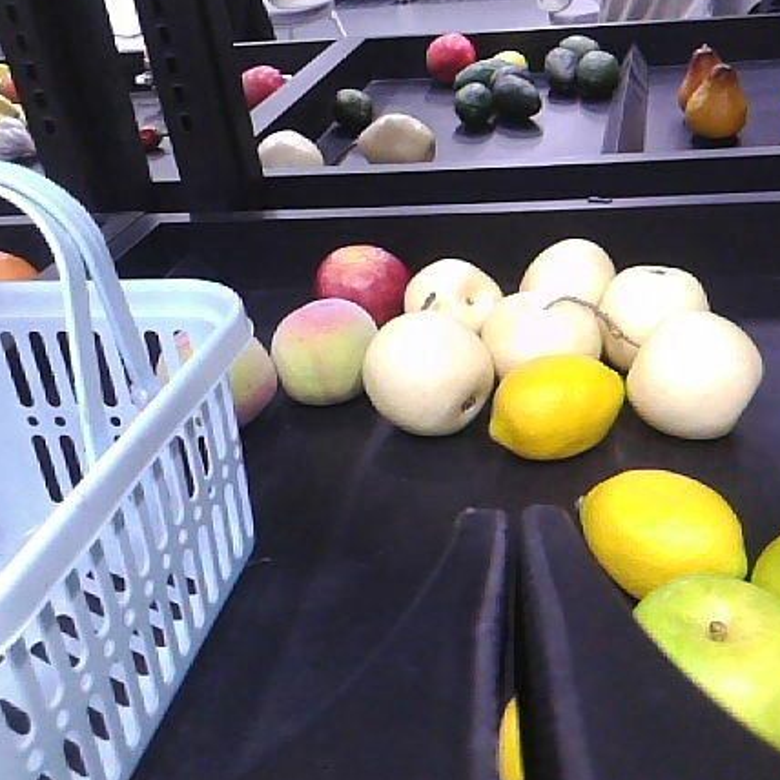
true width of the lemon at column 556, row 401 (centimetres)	8.1
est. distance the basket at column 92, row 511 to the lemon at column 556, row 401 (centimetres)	28.8
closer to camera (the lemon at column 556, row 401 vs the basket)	basket
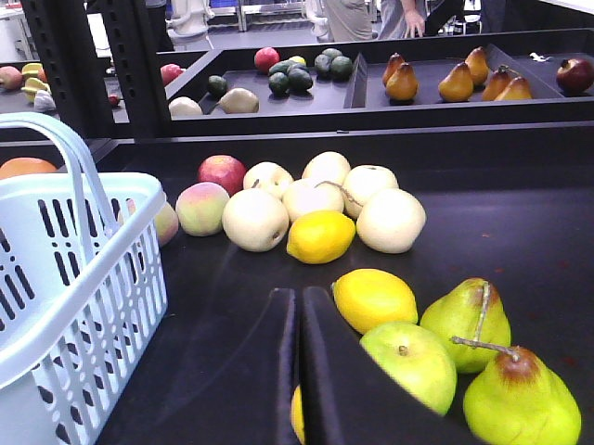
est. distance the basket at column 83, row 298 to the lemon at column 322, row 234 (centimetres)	29.0
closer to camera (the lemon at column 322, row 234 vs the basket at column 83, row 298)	basket
